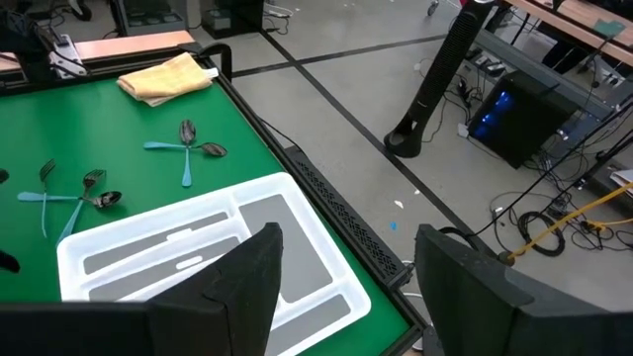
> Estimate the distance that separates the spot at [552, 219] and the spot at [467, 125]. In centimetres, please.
Around 92 centimetres
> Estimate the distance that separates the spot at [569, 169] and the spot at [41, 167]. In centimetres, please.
Around 301 centimetres
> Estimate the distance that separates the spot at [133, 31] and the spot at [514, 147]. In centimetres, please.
Around 284 centimetres
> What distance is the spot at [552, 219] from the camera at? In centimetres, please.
Around 202 centimetres
